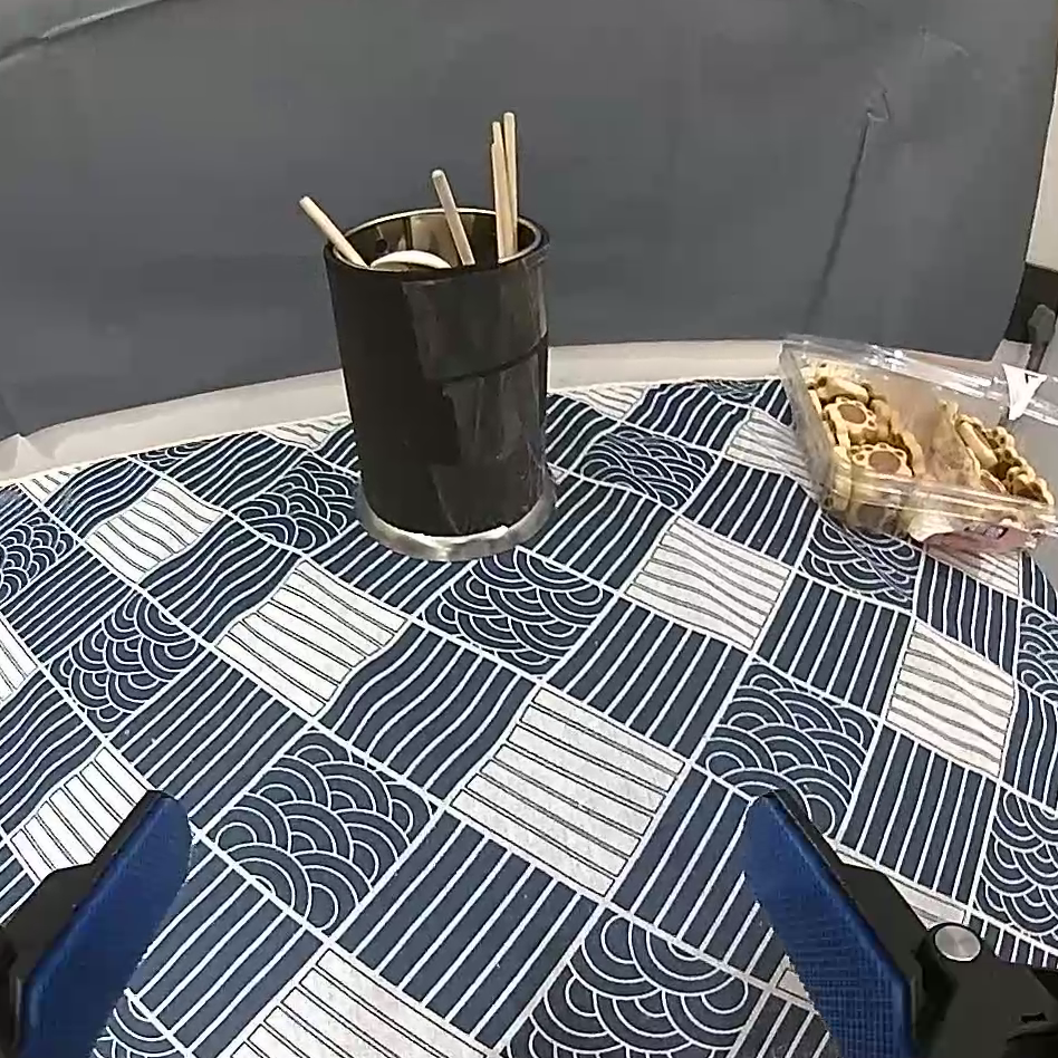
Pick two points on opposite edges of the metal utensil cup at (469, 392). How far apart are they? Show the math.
Physical span ≈ 9.8 cm
Edges: (349, 408), (546, 382)
Span in the image = √((546 − 349)² + (408 − 382)²) = 199 px
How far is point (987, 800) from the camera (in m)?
0.248
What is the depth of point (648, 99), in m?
0.353
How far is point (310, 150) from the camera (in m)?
0.365
